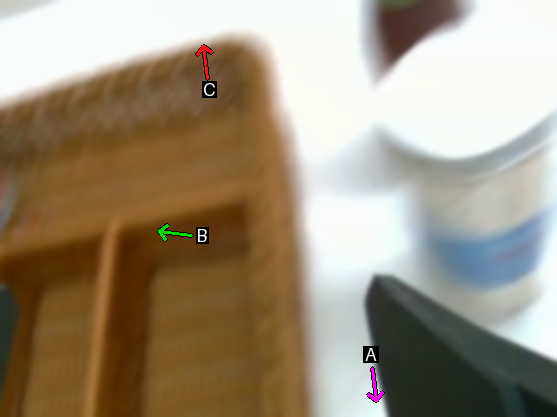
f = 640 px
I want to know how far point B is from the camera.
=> 370 millimeters
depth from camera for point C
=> 414 millimeters
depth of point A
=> 327 millimeters
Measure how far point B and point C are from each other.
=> 130 millimeters
